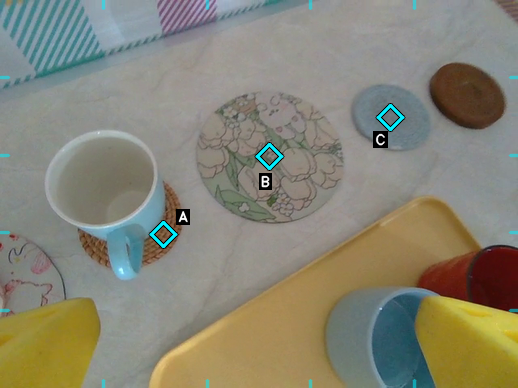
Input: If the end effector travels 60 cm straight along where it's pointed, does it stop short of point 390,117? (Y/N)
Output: N
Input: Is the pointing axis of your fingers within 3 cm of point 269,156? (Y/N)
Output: N
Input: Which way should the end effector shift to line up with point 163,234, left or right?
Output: left
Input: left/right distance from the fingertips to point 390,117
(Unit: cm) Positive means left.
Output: -18.4
